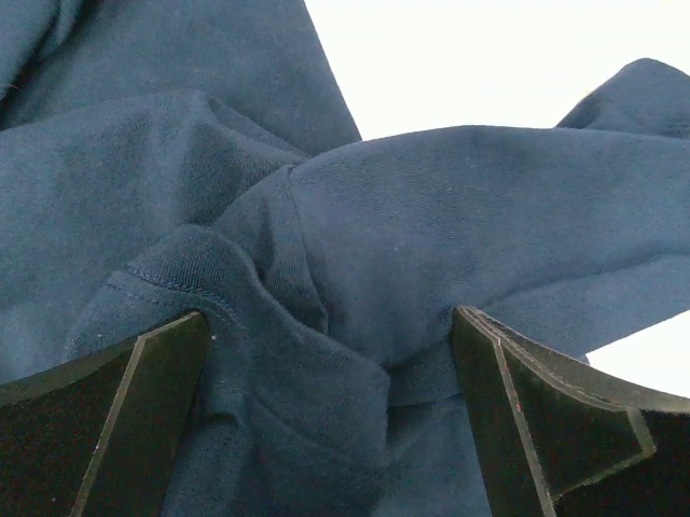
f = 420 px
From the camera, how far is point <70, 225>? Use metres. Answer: 0.140 metres.
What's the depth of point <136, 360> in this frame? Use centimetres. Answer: 9.9 centimetres.
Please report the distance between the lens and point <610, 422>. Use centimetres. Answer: 6.1 centimetres.
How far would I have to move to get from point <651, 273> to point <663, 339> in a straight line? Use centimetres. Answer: 6.2 centimetres.
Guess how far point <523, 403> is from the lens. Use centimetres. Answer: 9.2 centimetres.
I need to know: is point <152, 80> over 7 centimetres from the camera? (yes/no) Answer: Yes.
